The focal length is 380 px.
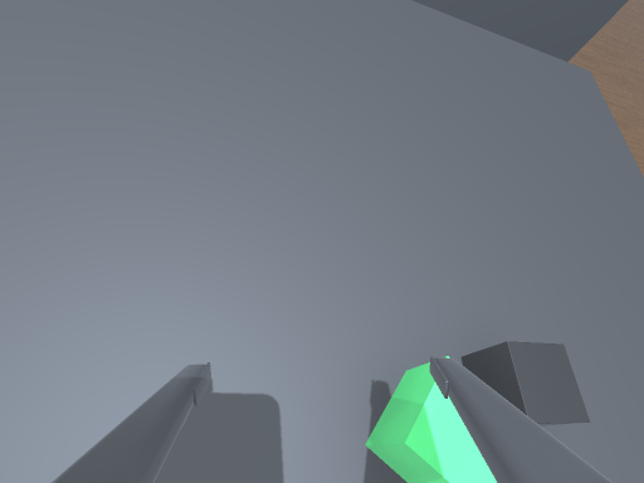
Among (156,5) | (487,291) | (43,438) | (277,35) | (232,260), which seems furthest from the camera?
(277,35)

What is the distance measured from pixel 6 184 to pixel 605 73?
9.262 feet

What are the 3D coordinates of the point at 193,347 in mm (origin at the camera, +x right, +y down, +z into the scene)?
(-63, 52, 186)

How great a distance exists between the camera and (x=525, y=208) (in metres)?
0.322

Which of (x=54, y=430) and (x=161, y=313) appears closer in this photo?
(x=54, y=430)

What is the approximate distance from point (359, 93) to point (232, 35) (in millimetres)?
113

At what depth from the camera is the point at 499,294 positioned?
0.267 m

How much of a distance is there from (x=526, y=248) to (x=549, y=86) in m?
0.260

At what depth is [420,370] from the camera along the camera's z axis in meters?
0.199

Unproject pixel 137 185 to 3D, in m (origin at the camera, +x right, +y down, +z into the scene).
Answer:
(-0.106, -0.032, 0.217)

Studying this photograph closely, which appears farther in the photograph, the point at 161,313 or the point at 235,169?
the point at 235,169

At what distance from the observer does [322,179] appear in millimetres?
264

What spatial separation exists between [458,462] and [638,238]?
1.061ft

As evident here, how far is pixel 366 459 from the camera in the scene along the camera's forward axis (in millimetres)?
187

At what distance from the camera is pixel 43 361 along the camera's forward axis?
0.538ft

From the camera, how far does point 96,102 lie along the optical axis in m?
0.234

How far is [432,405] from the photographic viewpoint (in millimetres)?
169
